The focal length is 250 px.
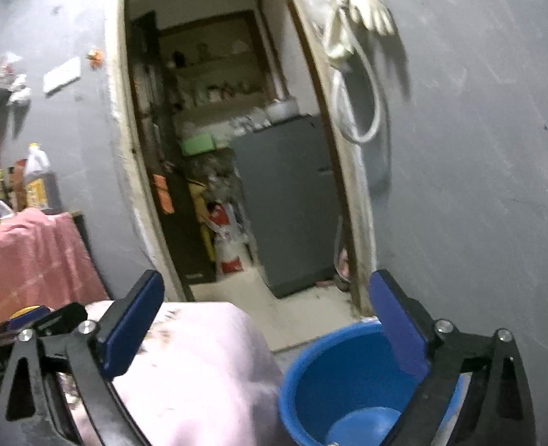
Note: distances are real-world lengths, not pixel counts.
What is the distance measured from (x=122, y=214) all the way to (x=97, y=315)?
404 millimetres

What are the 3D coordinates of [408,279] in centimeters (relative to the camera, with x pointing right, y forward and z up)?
(50.4, 83.0, -21.8)

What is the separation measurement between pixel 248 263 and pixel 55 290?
1375mm

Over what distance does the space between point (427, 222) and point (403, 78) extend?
43.1 cm

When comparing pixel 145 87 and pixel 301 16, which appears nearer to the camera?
pixel 301 16

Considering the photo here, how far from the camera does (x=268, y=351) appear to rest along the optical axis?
0.423 m

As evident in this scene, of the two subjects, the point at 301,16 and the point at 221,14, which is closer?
the point at 301,16

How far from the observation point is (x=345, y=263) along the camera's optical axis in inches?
48.27

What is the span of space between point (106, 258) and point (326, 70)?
0.994 metres

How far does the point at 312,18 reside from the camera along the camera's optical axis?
64.2 centimetres

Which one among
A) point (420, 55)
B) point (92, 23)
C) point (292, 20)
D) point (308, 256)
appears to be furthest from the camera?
point (308, 256)

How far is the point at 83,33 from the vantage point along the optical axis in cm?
51.6

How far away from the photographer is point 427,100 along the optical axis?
508mm

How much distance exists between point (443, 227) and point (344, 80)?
560mm

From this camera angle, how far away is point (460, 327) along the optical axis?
1.849 ft

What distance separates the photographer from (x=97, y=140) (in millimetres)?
641

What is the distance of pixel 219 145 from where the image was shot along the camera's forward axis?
190.5 cm

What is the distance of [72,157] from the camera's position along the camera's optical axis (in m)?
0.629

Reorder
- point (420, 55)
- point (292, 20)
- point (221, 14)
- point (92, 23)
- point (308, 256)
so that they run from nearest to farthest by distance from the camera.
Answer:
point (420, 55) < point (92, 23) < point (292, 20) < point (308, 256) < point (221, 14)

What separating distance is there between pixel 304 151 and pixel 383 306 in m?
1.125

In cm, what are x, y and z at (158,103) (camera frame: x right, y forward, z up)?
(-74.6, 137.5, 77.0)

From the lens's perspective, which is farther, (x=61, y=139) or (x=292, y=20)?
(x=292, y=20)

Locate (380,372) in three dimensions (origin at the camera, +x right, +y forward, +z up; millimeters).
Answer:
(219, 414, -308)
